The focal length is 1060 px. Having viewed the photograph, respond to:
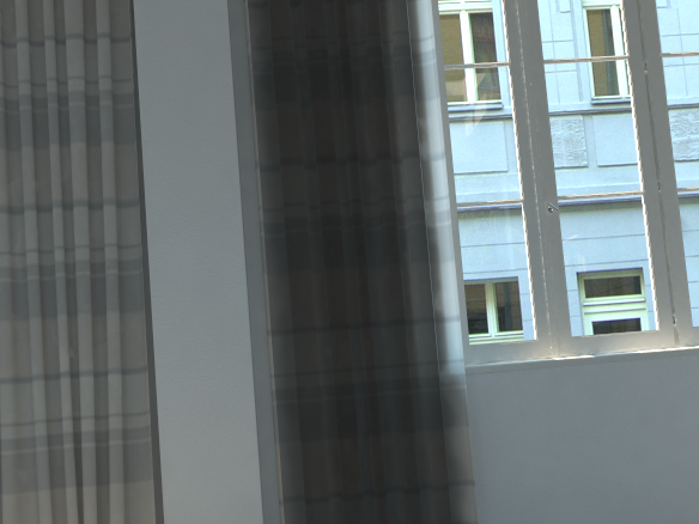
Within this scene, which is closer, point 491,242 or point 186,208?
point 186,208

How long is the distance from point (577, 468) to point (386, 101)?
1.69 m

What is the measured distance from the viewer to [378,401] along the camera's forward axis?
4178 mm

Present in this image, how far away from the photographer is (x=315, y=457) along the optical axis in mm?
4120

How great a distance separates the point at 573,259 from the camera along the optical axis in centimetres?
452

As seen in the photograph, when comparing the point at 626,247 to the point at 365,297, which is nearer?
the point at 365,297

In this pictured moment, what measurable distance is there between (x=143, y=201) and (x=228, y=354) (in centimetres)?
73

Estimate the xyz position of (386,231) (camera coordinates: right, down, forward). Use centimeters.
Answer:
(15, -12, 424)

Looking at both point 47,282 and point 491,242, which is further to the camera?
point 491,242

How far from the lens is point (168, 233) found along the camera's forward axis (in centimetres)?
419

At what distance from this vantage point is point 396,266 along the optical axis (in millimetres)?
4226

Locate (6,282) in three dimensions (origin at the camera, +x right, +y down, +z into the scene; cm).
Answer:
(-133, 8, 416)

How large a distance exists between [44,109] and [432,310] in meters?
1.76

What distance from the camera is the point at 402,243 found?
172 inches

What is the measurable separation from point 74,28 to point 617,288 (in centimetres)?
249

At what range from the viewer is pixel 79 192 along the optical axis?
13.8ft

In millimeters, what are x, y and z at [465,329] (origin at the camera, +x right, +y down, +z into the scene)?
(486, 284, 4449)

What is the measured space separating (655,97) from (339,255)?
5.24 feet

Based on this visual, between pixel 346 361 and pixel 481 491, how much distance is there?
2.53 ft

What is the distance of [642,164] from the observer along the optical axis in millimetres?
4577

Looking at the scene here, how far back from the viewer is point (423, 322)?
4.21m
